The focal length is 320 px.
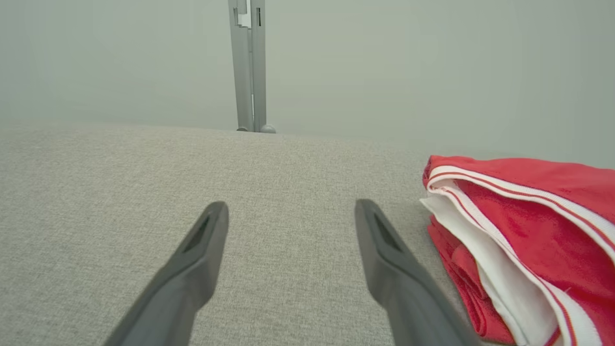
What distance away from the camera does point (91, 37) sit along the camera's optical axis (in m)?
0.71

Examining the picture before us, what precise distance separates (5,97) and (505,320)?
45.35 inches

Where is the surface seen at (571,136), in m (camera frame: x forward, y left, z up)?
(0.781, -0.607, 0.084)

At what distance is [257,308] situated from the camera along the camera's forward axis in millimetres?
211

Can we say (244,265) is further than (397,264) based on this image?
Yes

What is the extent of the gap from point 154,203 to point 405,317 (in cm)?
27.5

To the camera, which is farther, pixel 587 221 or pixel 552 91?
pixel 552 91

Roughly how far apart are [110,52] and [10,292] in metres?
0.69

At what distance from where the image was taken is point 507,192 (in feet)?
0.79

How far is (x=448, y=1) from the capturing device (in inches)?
26.09

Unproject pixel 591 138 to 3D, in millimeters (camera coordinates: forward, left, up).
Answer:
(780, -653, 78)

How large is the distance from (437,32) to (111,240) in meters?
0.70

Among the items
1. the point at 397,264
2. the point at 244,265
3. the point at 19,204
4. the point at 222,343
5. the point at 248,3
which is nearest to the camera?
the point at 397,264

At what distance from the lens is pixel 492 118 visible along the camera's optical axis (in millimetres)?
773

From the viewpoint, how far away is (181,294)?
0.07 meters

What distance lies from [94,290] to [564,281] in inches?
12.12

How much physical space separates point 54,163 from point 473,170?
430 millimetres

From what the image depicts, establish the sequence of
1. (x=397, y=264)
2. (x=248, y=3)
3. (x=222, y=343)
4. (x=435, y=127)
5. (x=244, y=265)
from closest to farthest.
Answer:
(x=397, y=264)
(x=222, y=343)
(x=244, y=265)
(x=248, y=3)
(x=435, y=127)

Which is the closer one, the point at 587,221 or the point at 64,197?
the point at 587,221

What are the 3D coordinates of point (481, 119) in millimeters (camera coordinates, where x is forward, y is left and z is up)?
(777, -400, 122)

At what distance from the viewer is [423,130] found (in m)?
0.80

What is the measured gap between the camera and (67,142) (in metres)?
0.41

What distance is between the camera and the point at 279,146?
1.403 ft
